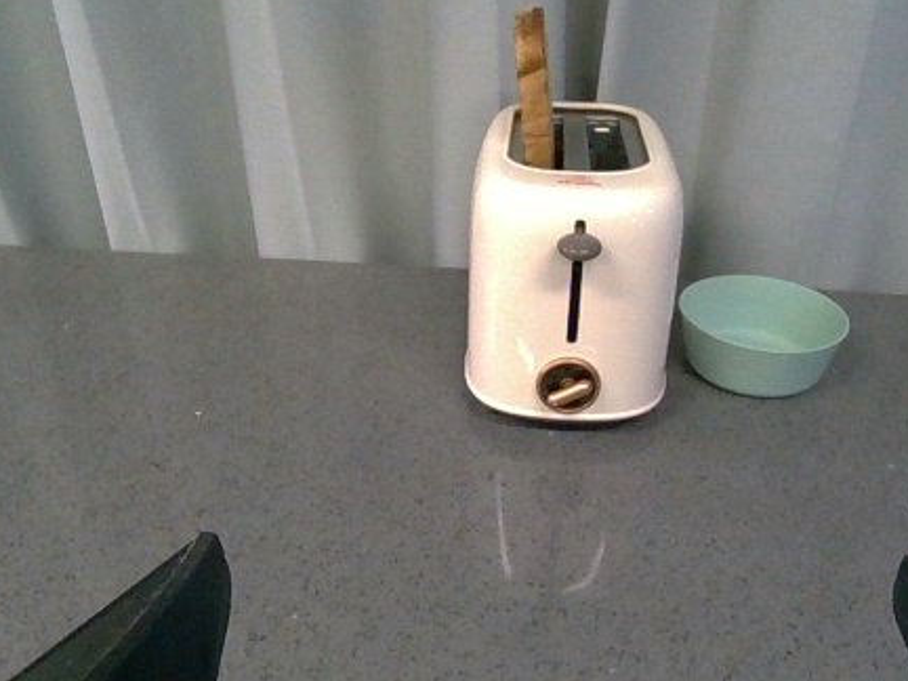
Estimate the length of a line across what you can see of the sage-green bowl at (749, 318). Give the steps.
Actual size ≈ 11.5 cm
Edge pixels: (684, 336), (845, 336)
Size in pixels = 845 - 684 = 161 px
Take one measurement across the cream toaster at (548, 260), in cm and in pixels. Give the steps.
Actual size ≈ 12.4 cm
Edge pixels: (469, 257), (677, 266)
Size in pixels = √((677 - 469)² + (266 - 257)²) = 208 px
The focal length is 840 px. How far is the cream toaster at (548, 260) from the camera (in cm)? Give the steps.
Depth = focal length · actual size / size in pixels = 840 · 12.4 / 208 = 50.1 cm
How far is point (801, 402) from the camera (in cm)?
59.1
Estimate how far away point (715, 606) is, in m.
0.424
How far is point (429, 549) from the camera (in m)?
0.459
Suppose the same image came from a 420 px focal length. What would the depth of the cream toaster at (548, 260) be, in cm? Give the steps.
Depth = focal length · actual size / size in pixels = 420 · 12.4 / 208 = 25.0 cm
